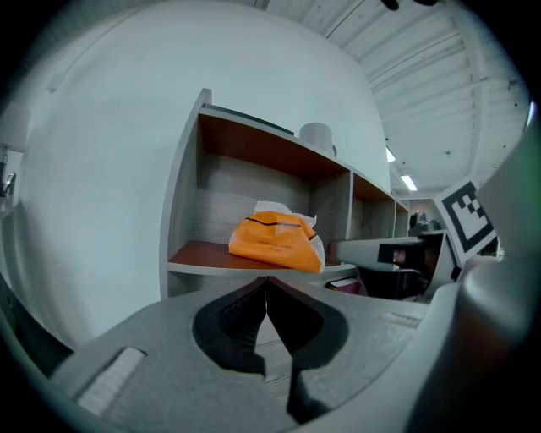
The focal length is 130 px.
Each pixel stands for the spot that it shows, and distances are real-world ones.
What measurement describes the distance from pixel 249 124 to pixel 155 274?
1.163 ft

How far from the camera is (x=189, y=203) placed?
21.6 centimetres

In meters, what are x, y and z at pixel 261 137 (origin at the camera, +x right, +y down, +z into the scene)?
(-0.012, -0.127, 0.189)

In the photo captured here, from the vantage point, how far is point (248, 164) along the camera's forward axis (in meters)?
0.296

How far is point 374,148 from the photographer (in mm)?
531

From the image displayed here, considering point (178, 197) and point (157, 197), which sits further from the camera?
point (157, 197)

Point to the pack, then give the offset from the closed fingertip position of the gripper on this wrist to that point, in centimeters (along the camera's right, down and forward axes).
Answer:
(275, 242), offset (0.1, -1.1, 8.8)

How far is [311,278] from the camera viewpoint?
0.374 metres

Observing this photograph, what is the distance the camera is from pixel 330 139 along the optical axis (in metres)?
0.263

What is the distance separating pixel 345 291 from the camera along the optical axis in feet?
1.253

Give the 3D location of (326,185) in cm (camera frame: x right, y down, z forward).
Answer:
(14.8, -7.7, 30.9)

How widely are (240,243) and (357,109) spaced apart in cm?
86.1

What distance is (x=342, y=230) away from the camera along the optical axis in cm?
24.7

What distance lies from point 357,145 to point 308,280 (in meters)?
0.597

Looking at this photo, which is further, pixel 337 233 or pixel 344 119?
pixel 344 119

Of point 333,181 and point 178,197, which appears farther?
point 333,181

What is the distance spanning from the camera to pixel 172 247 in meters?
0.145

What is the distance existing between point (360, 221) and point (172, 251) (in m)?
0.611
